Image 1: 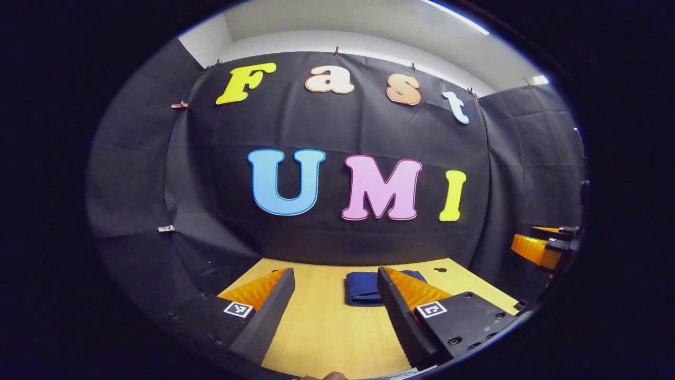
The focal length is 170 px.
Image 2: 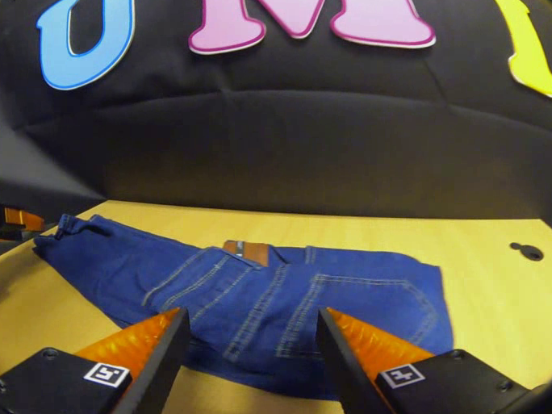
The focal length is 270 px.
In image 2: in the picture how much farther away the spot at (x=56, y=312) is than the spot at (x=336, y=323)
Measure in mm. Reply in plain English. It's 78 mm farther away.
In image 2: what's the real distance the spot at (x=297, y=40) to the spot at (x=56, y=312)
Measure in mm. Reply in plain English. Estimated: 520 mm.
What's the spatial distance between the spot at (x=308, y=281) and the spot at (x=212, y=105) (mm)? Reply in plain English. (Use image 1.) Roughly 1187 mm in a straight line.
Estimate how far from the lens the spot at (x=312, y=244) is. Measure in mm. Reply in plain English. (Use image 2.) Depth: 385 mm.
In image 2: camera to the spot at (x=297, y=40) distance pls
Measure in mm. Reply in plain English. It's roughly 290 mm from the lens.
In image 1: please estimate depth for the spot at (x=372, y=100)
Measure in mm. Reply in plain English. Depth: 698 mm.
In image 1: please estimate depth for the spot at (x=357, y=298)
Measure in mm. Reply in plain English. Maybe 535 mm.
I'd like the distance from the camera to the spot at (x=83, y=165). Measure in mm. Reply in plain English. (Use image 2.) Maybe 492 mm.
